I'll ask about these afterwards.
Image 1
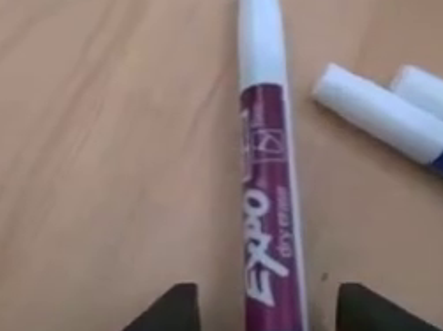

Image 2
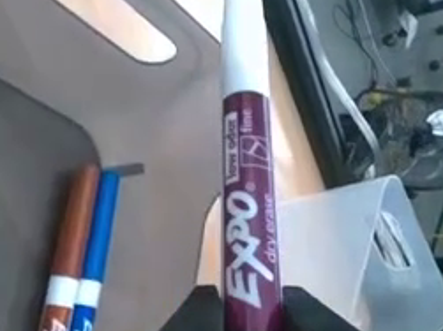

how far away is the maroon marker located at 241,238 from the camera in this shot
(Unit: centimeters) 9.8
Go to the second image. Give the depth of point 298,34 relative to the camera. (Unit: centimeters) 39.2
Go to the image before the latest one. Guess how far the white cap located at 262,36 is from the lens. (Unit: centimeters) 12.3
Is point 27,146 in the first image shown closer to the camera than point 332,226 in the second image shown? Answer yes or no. yes
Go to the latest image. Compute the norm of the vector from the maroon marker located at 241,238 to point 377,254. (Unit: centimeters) 31.7
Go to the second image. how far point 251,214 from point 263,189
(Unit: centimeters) 0.6
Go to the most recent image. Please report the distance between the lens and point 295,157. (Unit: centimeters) 40.4
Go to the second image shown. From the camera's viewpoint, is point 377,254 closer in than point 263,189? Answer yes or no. no
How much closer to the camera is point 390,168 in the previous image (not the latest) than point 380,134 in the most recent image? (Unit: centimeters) 263.0
